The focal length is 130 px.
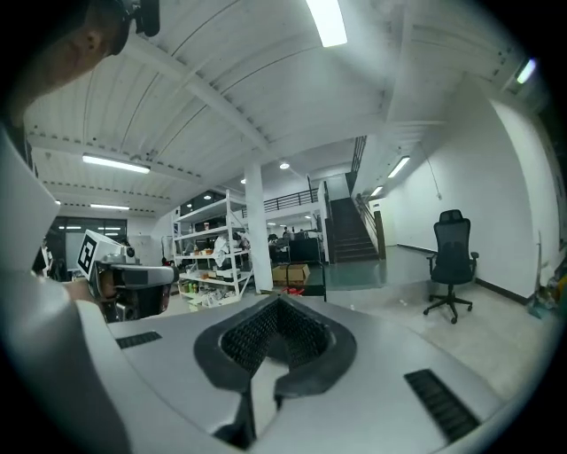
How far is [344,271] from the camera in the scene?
2733mm

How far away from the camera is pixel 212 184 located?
3.001 m

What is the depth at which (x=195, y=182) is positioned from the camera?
2.869 meters

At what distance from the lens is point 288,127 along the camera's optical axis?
187.9 cm

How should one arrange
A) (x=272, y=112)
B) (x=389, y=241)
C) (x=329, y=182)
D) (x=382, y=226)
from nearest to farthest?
(x=272, y=112)
(x=382, y=226)
(x=389, y=241)
(x=329, y=182)

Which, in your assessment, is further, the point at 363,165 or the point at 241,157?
the point at 363,165

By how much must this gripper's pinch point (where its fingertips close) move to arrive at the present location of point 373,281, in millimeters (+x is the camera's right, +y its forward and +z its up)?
(1544, 1778, -794)

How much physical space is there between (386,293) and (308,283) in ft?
4.343

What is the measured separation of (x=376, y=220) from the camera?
3145 millimetres

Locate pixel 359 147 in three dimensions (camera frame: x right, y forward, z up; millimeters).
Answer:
(2559, 3595, 2676)

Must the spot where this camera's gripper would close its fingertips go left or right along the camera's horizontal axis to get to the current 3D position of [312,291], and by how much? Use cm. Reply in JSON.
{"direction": "right", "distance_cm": 41.7}

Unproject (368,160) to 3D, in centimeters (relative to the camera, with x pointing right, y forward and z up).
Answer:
(230.5, 290.2, 180.0)

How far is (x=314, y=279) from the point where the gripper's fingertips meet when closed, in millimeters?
2688

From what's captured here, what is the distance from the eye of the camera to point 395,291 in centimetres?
148.0

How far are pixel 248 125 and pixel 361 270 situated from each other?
11.116 ft

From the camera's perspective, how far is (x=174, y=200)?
3.709m

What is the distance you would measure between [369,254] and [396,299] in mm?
2166

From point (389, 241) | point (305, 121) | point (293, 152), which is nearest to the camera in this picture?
point (305, 121)

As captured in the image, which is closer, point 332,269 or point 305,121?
point 305,121

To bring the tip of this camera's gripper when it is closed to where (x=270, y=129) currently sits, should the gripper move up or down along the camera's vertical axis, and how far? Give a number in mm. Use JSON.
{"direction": "up", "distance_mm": 1694}

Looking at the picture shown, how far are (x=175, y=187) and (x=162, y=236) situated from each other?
10.223 feet

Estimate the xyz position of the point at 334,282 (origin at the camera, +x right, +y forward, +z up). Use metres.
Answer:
(0.971, 2.228, -0.935)

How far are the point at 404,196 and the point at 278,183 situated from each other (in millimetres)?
7322

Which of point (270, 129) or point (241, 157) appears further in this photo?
point (241, 157)

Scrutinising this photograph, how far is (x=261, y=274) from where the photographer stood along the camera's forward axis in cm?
224.0

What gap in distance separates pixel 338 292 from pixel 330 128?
2619 mm

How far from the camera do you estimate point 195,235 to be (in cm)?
233.9
